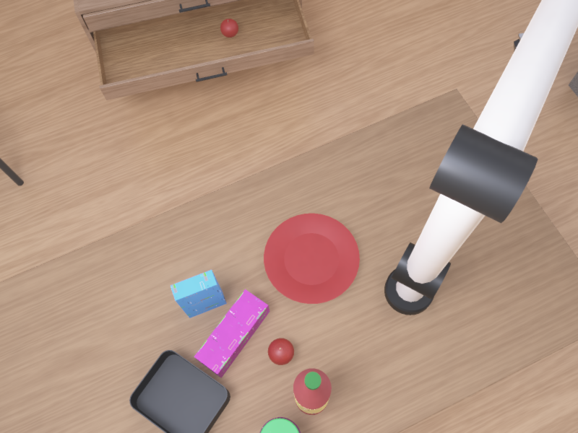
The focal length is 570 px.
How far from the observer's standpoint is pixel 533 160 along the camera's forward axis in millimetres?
668

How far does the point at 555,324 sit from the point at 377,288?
1.398 ft

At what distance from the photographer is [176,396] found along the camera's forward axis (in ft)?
4.287

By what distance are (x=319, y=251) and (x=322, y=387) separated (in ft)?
1.384

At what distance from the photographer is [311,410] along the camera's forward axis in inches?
46.53

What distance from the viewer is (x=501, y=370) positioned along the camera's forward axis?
51.63 inches

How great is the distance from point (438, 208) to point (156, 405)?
834mm

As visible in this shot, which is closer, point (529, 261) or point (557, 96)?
point (529, 261)

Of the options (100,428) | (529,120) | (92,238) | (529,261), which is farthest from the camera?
(92,238)

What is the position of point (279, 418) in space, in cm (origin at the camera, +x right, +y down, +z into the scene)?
(-2.0, 41.4, 116.2)

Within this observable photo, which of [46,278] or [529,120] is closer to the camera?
[529,120]

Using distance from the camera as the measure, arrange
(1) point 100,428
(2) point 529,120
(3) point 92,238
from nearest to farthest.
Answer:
(2) point 529,120, (1) point 100,428, (3) point 92,238

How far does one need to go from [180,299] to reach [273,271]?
0.267 m

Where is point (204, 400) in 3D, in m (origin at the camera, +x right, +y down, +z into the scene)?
(-0.192, 0.422, 1.301)

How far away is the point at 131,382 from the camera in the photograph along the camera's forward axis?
1.325 m

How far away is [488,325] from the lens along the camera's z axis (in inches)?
53.27

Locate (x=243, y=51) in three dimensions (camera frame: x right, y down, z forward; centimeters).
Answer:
(-17.4, -62.6, 215.9)

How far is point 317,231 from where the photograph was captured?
1455 mm

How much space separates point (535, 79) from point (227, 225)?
2.907 feet

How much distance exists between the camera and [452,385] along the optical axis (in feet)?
4.272

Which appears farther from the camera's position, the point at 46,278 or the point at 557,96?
the point at 557,96

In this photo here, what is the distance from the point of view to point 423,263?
1.057 metres
